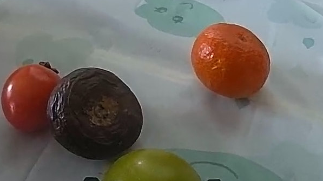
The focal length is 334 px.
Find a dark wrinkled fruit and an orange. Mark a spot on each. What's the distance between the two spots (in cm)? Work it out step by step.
Dark wrinkled fruit: pixel (95, 120), depth ≈ 13.0 cm
Orange: pixel (230, 66), depth ≈ 14.5 cm
Gap in the image plane ≈ 6.2 cm
Depth gap = 14.5 − 13.0 = 1.5 cm
Total distance = √(gap in the image plane² + depth gap²) = √(6.2² + 1.5²) = 6.4 cm
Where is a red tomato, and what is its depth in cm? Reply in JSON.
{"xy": [29, 97], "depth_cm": 13.9}
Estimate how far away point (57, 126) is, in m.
0.130
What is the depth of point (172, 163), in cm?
10.3
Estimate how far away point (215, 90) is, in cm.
15.5
